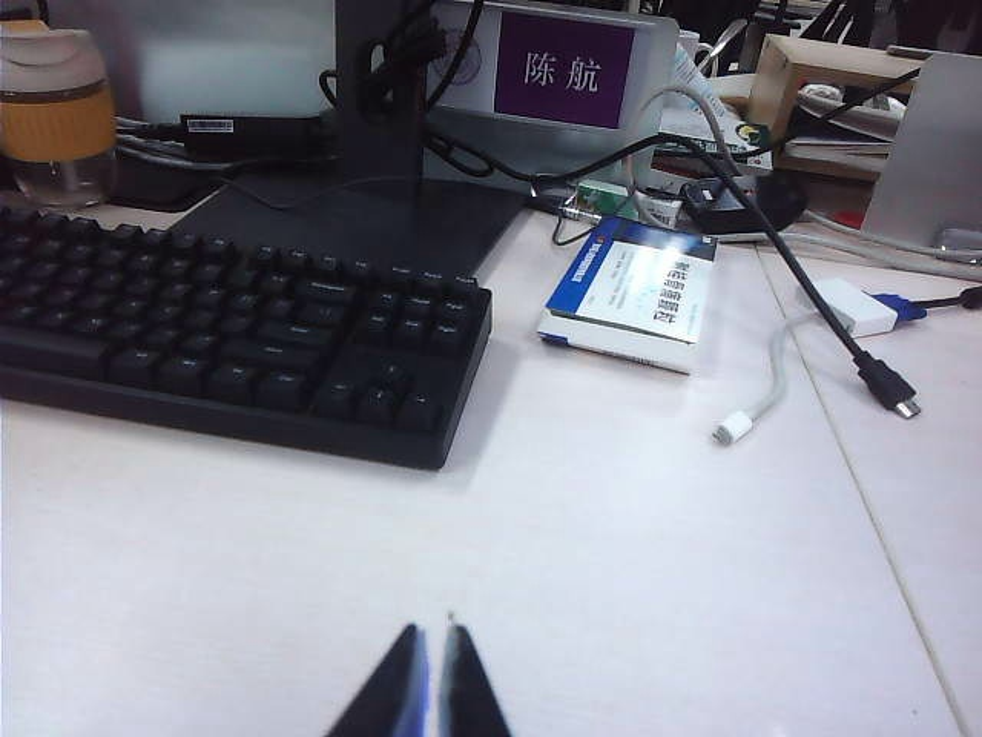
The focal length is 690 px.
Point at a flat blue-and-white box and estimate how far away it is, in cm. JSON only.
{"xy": [632, 290], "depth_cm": 46.6}
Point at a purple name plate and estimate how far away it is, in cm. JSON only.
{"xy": [562, 71], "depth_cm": 59.7}
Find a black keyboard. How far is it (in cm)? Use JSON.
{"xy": [230, 332], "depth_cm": 35.8}
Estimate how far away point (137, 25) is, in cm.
62.3
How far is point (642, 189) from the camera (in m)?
0.641
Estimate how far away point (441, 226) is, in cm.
56.4
